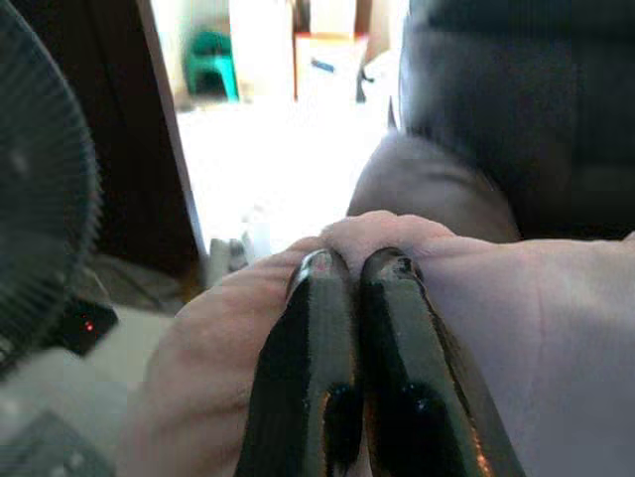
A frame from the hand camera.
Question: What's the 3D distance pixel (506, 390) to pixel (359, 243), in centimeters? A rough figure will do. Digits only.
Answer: 5

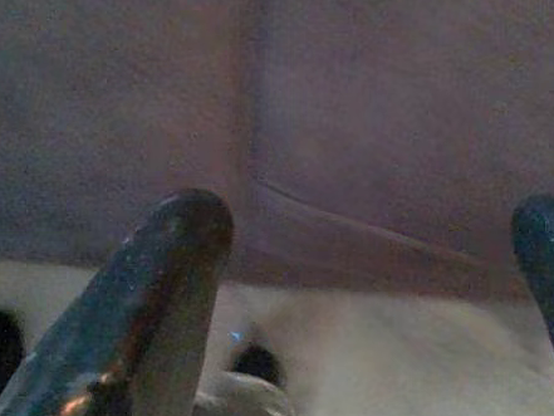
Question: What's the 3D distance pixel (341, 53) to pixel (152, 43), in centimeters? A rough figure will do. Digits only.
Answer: 8

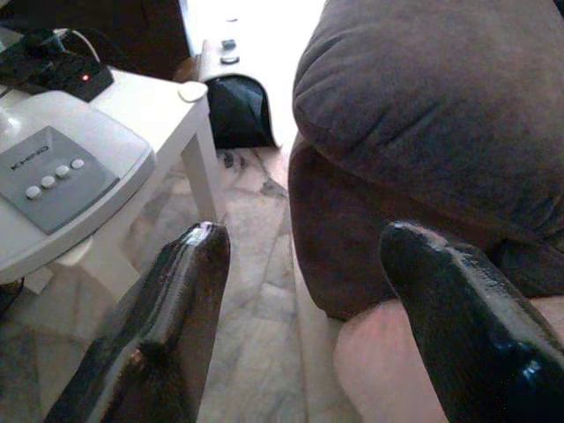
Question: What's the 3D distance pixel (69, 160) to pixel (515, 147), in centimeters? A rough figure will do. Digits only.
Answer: 45

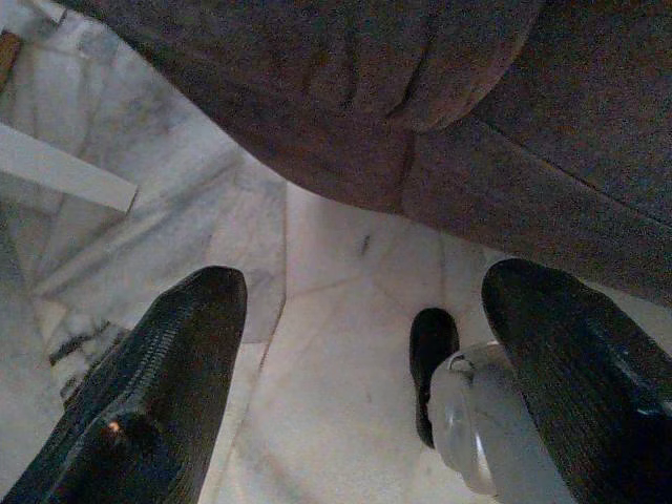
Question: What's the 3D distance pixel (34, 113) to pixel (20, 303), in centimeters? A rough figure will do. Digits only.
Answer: 36

